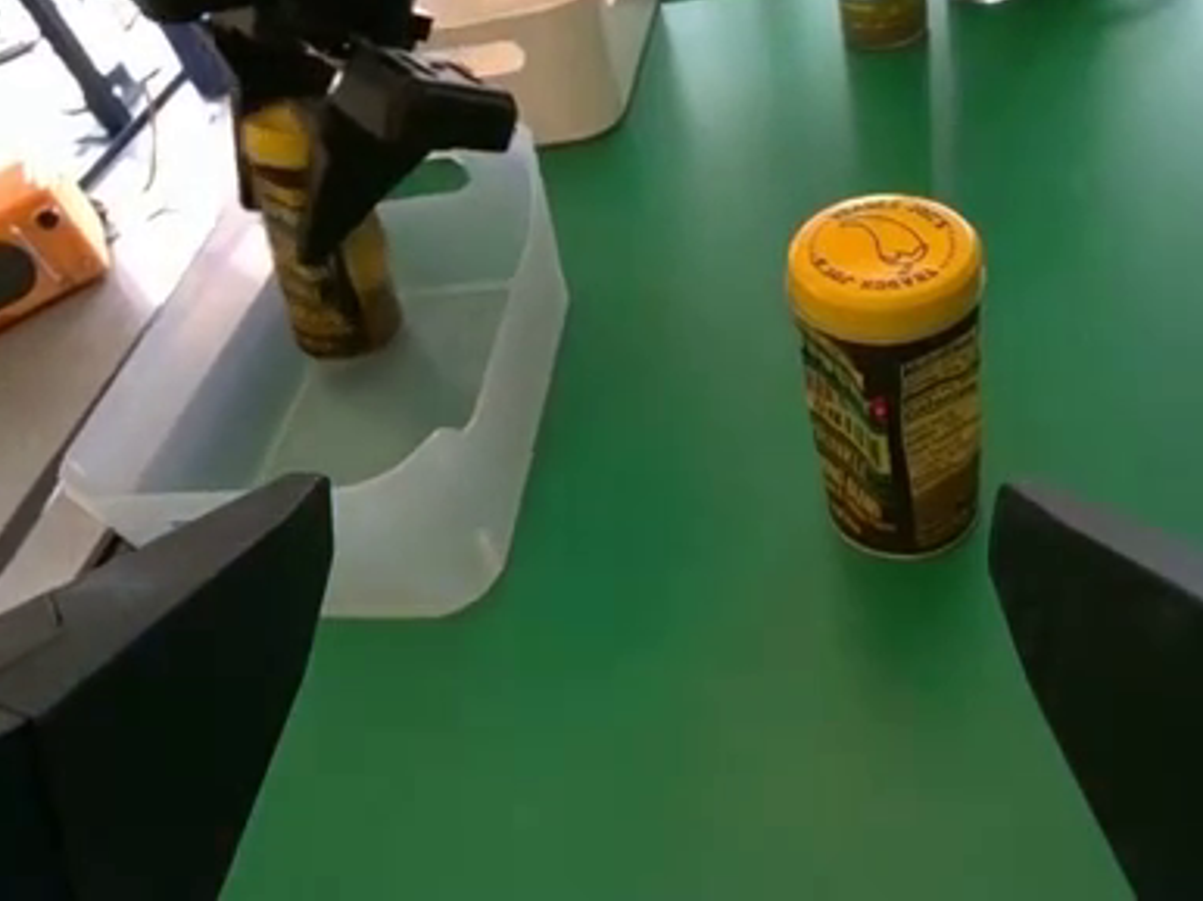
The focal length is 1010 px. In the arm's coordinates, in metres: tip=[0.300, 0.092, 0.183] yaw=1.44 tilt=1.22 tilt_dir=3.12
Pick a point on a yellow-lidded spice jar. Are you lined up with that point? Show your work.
Yellow-lidded spice jar: pixel (341, 313)
Spot straight below the gripper: below the image
Error right in the image: about -0.161 m
Error up in the image: about 0.270 m
Image right, in the arm's axes = (cos(yaw), sin(yaw)) = (cos(1.44), sin(1.44)) = (0.130, 0.991)
Image up, in the arm's axes = (-sin(yaw), cos(yaw)) = (-0.991, 0.130)
Move = error right * image right + error up * image up = -0.161 * (0.130, 0.991) + 0.270 * (-0.991, 0.130) = (-0.289, -0.124) m
New position = tip + move = (0.300, 0.092) + (-0.289, -0.124) = (0.011, -0.032) m
Distance to move = sqrt((-0.289)^2 + (-0.124)^2) = 0.314 m
Lined up (within 0.02 m)? 0.314 >= 0.02, so no
